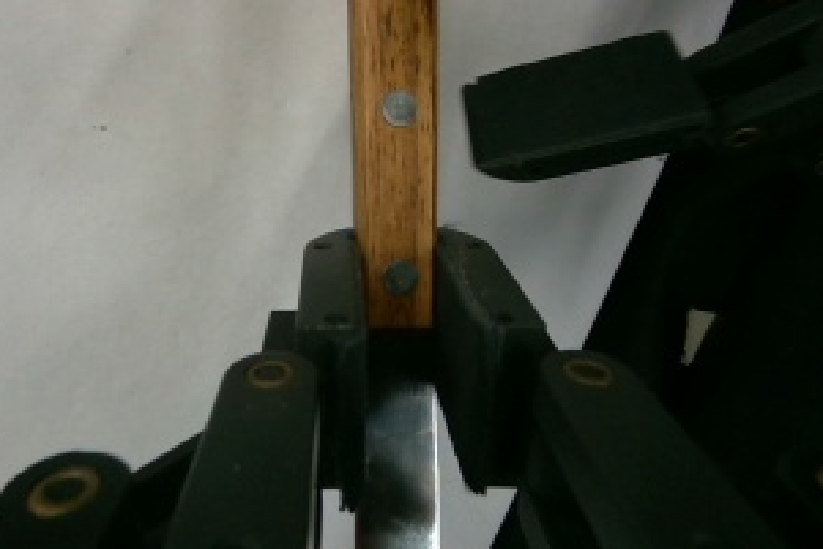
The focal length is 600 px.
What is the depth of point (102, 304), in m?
0.146
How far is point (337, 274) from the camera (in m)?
0.083
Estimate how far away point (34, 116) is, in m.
0.147
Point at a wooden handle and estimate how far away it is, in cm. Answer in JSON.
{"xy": [395, 208], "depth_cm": 8.5}
